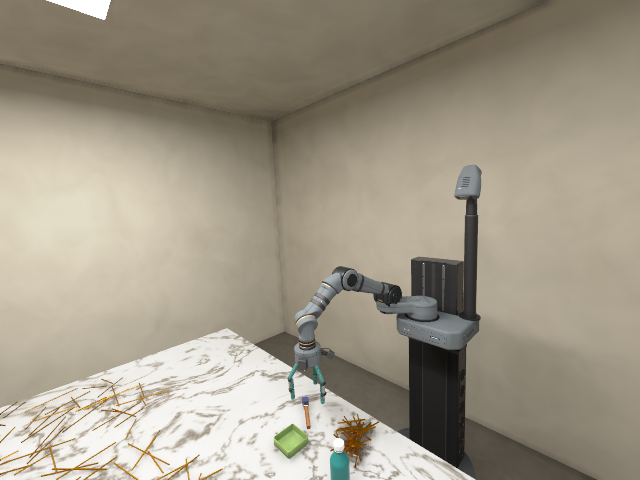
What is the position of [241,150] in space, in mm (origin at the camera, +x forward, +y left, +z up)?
(3046, 856, 976)

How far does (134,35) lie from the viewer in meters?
1.606

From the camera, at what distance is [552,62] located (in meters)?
1.486

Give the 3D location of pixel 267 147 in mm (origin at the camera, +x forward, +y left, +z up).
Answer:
(3273, 615, 1084)

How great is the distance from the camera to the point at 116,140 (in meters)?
2.277

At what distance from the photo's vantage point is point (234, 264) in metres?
3.061

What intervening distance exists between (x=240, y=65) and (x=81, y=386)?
2.141 metres

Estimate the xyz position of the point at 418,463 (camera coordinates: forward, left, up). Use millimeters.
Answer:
(880, -310, -704)

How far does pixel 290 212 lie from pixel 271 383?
7.088 feet

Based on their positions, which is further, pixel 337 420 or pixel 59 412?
pixel 59 412

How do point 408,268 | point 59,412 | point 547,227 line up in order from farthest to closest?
point 408,268 → point 547,227 → point 59,412

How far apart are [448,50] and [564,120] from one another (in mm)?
843

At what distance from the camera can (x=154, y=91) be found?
2.352 metres

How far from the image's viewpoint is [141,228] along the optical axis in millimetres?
2432

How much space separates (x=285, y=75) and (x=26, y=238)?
2200 mm

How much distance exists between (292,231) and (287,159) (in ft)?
2.683

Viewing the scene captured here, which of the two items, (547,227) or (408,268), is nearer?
(547,227)

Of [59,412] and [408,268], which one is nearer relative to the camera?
[59,412]

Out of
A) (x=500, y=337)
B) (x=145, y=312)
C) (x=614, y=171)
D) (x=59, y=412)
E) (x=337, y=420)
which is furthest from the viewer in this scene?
(x=145, y=312)

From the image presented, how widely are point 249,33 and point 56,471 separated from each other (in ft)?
7.015

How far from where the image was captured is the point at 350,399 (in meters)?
2.286

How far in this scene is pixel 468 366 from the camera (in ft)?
6.505

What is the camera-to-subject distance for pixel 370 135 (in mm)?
2343
